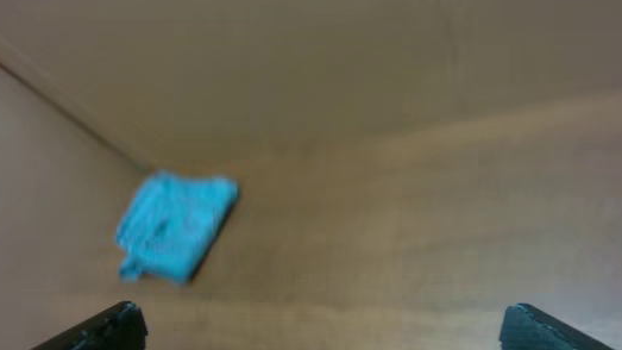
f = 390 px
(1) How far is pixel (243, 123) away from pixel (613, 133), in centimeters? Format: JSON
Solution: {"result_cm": 67.4}
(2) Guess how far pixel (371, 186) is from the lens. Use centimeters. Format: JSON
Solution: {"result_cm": 65.2}
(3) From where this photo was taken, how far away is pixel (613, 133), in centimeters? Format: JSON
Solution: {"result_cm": 50.3}
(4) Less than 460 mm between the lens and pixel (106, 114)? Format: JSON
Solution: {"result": false}
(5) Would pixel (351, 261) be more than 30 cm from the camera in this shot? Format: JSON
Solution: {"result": true}
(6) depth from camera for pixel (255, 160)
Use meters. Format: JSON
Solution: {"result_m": 0.869}
